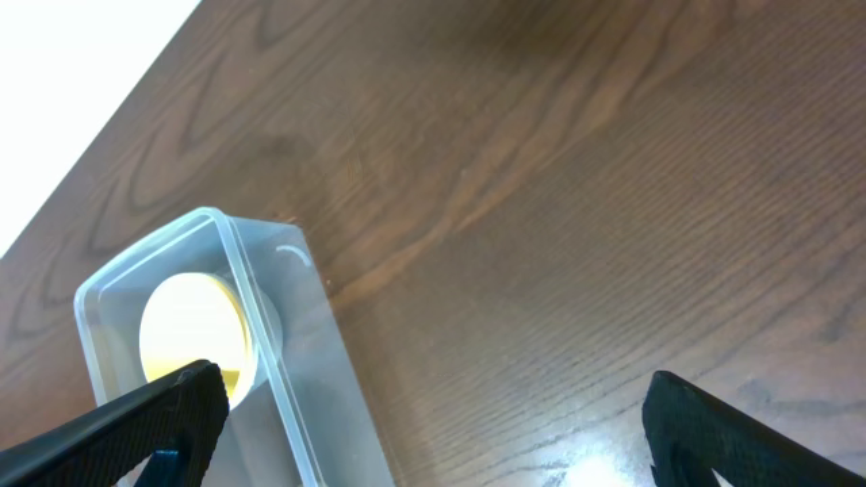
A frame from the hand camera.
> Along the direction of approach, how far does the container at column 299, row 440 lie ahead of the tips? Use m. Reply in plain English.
Along the tool axis, the container sits beyond the tool tip by 0.124 m.
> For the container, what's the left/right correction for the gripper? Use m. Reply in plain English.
Laterally, the container lies away from the gripper tips by 0.081 m to the left.
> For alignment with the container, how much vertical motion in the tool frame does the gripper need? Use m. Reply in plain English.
In the gripper's frame, the container sits relative to its pointing line, up or down, at 0.155 m down.
